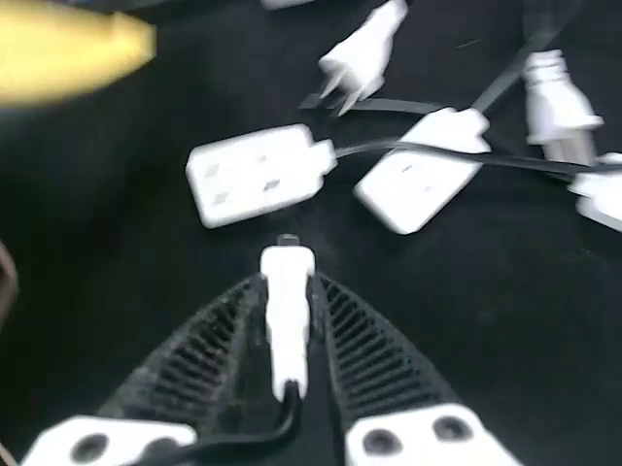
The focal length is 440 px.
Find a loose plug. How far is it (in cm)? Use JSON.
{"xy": [364, 53], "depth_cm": 19.1}
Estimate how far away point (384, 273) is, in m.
0.20
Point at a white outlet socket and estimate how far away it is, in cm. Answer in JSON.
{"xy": [255, 175], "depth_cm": 17.9}
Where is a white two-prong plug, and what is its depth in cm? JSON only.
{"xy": [289, 331], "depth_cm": 11.9}
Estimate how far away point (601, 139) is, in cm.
20.6
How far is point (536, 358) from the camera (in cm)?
20.9
